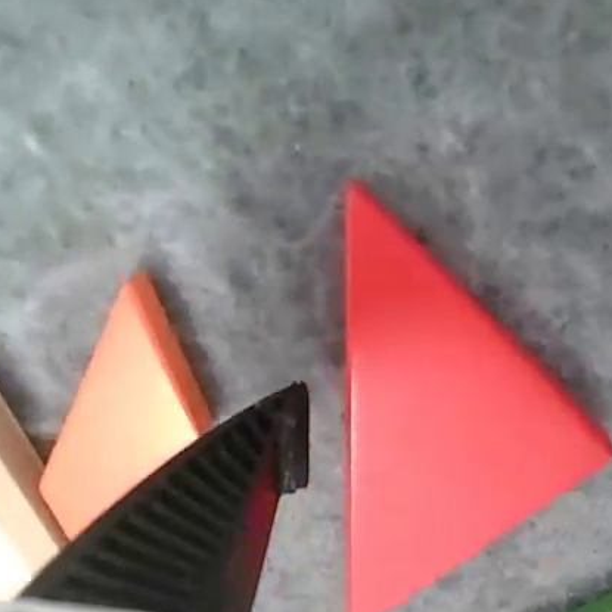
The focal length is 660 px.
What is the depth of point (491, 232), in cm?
11.5
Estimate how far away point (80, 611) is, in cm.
7.5
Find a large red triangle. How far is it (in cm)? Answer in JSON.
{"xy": [441, 416], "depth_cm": 11.8}
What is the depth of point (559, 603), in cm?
14.5
